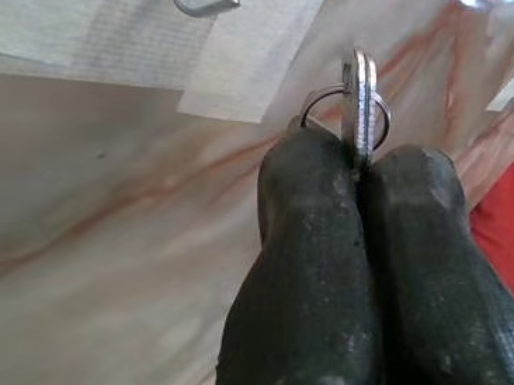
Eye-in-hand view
Is it pixel <480, 49> or pixel <309, 216> that's farther from the camera? pixel <480, 49>
Give me the direct distance from pixel <83, 356> to pixel <309, 216>. In mm, please. 140mm
Now find how far pixel <480, 49> is from pixel <111, 41>. In mm, please. 188mm
What's the camera depth reading for pixel <83, 356> (mm)? 189mm
Seen from the camera, which is farther off, pixel <437, 184> or pixel <111, 41>? pixel <111, 41>
Tell me the distance from the viewpoint to pixel <434, 168>. In mm, please. 87mm
What's the range from the camera to pixel <44, 109> (mm)? 104mm
Taking depth into account, what's the distance between pixel <437, 184> and pixel <44, 109> (mm)? 69mm
